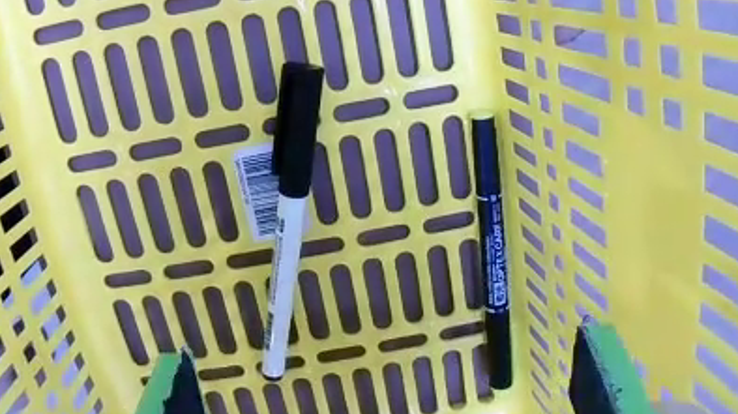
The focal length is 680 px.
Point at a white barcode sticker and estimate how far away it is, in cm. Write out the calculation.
Pixel: (253, 162)
Edges: (251, 149), (271, 239)
Size in the image = √((271 - 251)² + (239 - 149)²) = 92 px
Physical size ≈ 3.8 cm
Distance = focal length × physical size / size in the image = 680 × 3.8 / 92 = 28.1 cm
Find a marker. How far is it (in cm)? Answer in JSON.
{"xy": [302, 81], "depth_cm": 24.4}
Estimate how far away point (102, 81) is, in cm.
25.2
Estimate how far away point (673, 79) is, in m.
0.143
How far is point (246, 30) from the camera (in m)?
0.252
